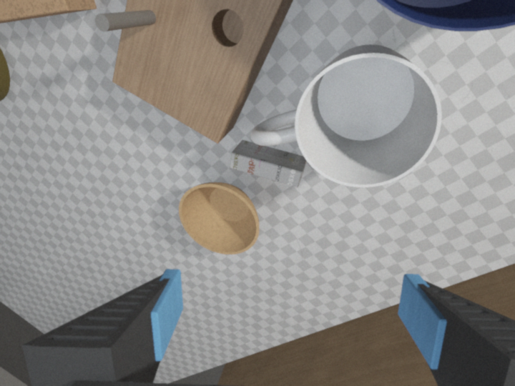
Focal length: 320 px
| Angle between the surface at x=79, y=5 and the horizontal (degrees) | 90° |
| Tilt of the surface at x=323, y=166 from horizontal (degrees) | 88° |
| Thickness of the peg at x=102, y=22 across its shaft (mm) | 9 mm |
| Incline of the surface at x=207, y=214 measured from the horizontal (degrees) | 56° |
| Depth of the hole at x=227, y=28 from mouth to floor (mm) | 20 mm |
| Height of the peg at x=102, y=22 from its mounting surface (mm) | 49 mm |
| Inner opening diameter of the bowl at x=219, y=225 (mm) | 75 mm |
